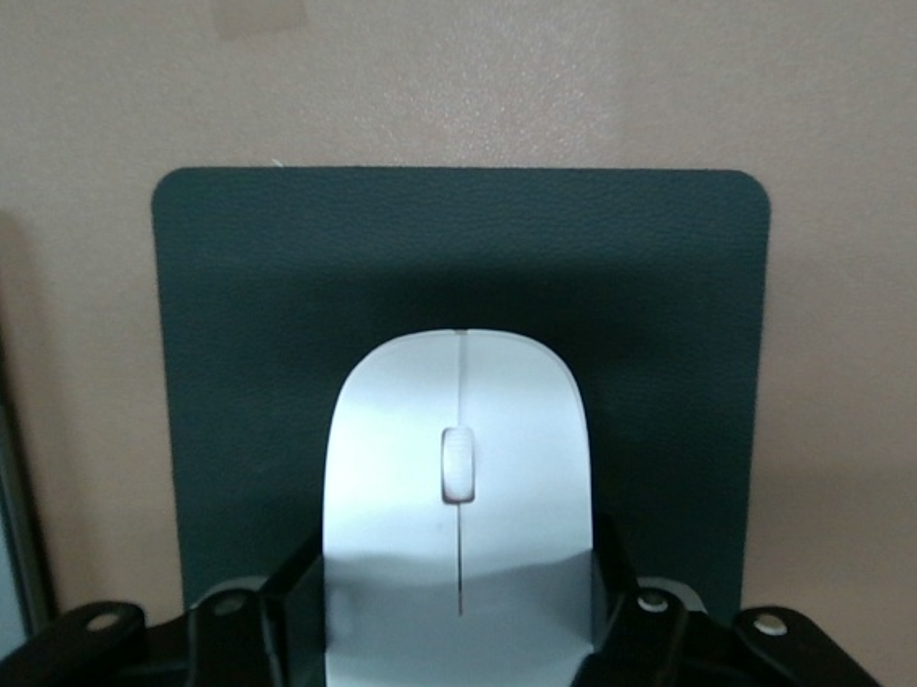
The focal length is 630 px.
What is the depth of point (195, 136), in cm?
16.1
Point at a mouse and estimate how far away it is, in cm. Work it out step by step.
Location: (459, 540)
Endpoints: (324, 507), (590, 507)
Size in the image = 590 - 324 = 266 px
True size ~ 5.8 cm
Depth = focal length * true size / size in the image = 630 * 5.8 / 266 = 13.7 cm
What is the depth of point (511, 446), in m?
0.14
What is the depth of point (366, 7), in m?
0.16
